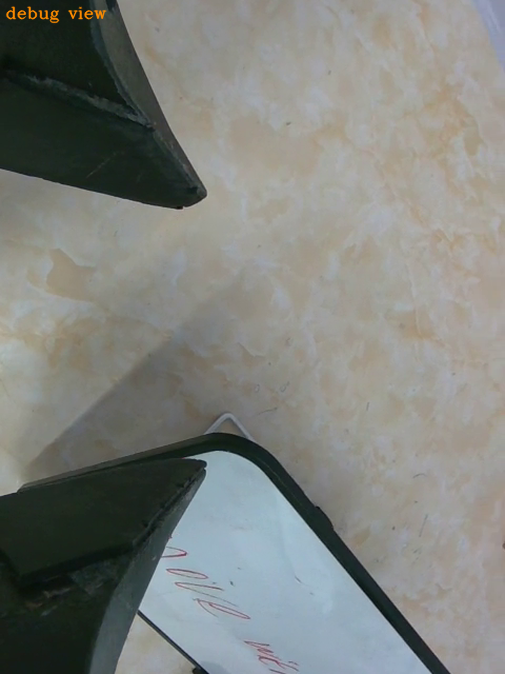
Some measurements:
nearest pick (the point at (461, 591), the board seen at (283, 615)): The board seen at (283, 615)
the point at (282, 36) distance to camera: 35.2 centimeters
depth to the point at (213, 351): 35.2 centimeters
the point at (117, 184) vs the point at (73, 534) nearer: The point at (73, 534)
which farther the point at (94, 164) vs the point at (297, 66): The point at (297, 66)
